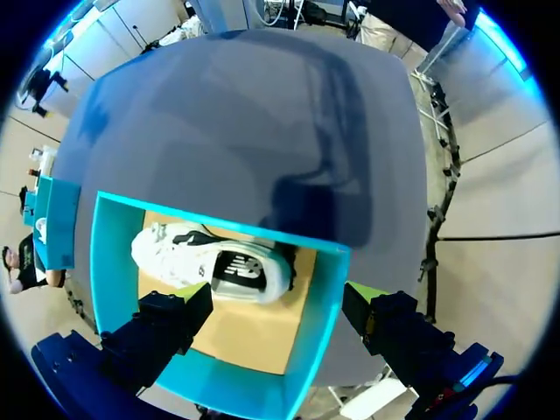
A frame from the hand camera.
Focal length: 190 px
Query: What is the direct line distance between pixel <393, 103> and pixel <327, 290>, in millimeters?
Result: 457 millimeters
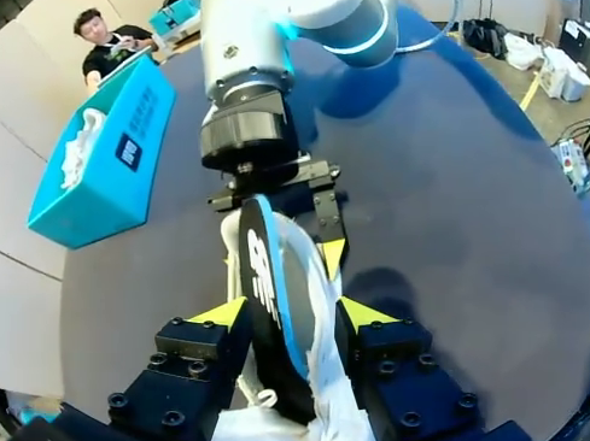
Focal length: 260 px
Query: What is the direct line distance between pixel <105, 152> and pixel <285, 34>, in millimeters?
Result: 308 millimeters
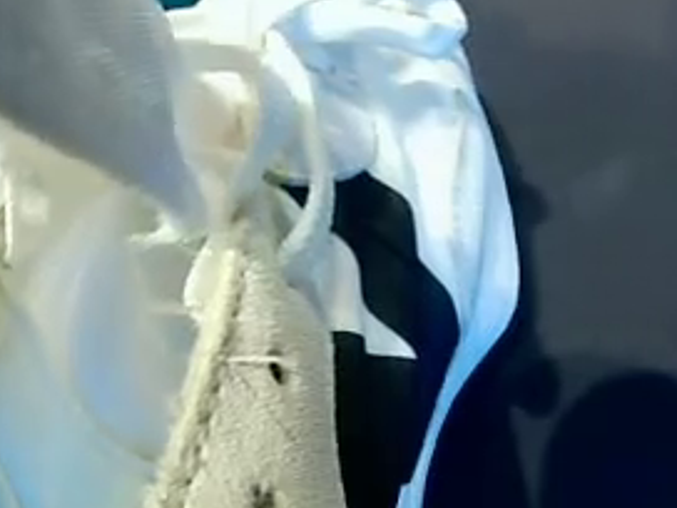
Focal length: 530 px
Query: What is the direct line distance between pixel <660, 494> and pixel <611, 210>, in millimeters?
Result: 101 millimeters
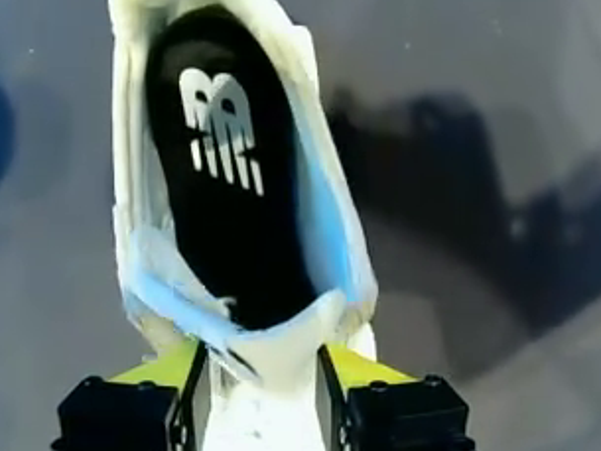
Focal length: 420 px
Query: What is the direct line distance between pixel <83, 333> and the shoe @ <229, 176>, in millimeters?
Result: 148 millimeters
